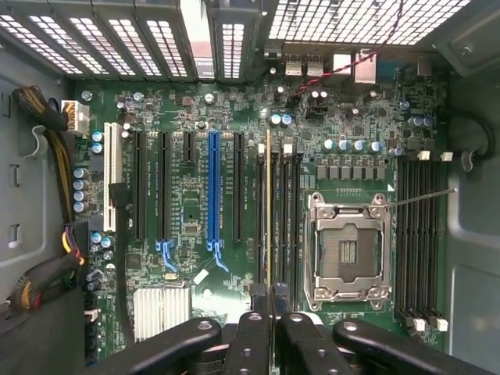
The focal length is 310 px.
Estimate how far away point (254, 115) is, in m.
0.261
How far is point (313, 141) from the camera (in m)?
0.264
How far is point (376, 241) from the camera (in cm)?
26.7
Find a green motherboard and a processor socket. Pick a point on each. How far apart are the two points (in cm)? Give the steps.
Green motherboard: pixel (169, 121), depth ~ 25.6 cm
Processor socket: pixel (346, 236), depth ~ 26.4 cm
Difference across the image ~ 17.9 cm
Depth difference = 26.4 - 25.6 = 0.8 cm
Straight-line distance = sqrt(difference across the image**2 + depth difference**2) = sqrt(17.9**2 + 0.8**2) = 17.9 cm
